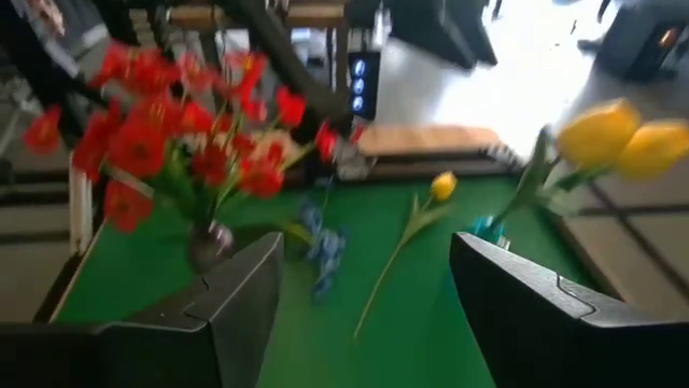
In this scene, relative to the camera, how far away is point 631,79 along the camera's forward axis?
279.8cm

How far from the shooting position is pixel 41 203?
57.6cm

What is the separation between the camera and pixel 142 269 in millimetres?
497

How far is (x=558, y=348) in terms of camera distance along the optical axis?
6.4 centimetres

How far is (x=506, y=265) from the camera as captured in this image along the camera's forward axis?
0.081 meters

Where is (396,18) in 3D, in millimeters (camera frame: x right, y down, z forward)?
(48, -150, 305)

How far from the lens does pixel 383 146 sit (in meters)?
0.710

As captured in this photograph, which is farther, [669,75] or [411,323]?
[669,75]

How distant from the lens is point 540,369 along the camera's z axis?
0.225 ft

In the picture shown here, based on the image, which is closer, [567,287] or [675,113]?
[567,287]

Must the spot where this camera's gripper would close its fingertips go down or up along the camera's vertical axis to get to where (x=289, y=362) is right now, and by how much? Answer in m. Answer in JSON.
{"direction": "down", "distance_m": 0.184}

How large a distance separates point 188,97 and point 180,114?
2.2cm

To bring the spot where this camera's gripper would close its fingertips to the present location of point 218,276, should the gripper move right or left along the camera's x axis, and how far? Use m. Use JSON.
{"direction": "left", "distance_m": 0.037}

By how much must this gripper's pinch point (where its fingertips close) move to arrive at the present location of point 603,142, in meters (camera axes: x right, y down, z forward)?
(0.154, -0.048, 0.108)

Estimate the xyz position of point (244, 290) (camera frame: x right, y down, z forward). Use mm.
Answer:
(-20, 20, 70)

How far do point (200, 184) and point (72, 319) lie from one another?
0.305m

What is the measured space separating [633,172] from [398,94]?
252.3 centimetres

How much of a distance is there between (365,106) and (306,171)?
1.695 meters

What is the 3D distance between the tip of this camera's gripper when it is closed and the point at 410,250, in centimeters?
43.3

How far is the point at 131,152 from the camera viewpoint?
0.788 ft

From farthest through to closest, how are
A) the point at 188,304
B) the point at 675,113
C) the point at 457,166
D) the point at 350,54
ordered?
the point at 675,113 → the point at 350,54 → the point at 457,166 → the point at 188,304

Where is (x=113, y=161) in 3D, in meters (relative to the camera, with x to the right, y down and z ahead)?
(-0.159, -0.020, 0.240)

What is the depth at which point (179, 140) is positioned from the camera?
0.270m

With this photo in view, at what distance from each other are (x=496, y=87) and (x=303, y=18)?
1927 mm

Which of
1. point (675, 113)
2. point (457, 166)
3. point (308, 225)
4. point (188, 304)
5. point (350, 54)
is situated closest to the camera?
point (188, 304)

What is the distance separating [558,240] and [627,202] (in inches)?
68.35
